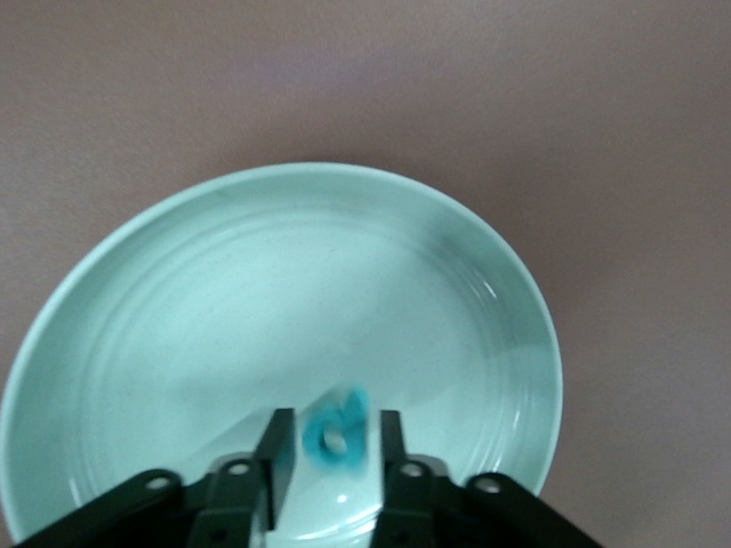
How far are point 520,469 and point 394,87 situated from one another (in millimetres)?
167

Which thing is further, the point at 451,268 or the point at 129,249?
the point at 451,268

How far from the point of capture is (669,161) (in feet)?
0.659

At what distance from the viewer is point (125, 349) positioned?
0.152 meters

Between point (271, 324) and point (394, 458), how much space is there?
0.069 m

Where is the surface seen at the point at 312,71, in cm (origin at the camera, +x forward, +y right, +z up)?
(15.8, -2.0, 7.4)

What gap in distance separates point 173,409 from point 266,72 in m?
0.127

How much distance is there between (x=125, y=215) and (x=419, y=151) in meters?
0.110

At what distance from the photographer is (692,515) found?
0.250 metres

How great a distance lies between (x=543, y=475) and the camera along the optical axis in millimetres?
185

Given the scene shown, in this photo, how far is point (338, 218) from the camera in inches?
6.23

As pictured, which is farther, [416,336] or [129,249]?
[416,336]

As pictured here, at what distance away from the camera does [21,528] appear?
0.137 metres

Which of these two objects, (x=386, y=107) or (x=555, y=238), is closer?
(x=386, y=107)

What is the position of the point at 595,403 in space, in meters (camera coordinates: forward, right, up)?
(0.218, 0.113, -0.063)

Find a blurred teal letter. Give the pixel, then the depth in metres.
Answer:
(336,434), 0.172 metres

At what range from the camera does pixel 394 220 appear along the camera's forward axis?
160mm

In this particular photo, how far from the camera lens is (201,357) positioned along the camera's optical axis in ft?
0.532

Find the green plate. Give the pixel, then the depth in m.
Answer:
[287,296], 0.165 m
